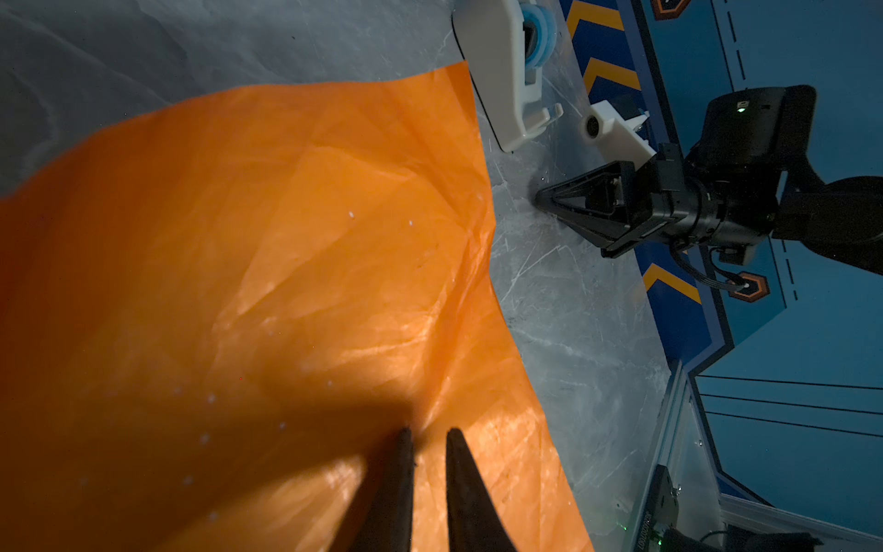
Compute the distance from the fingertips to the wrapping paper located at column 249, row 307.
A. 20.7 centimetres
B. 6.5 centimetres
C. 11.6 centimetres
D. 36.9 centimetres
B
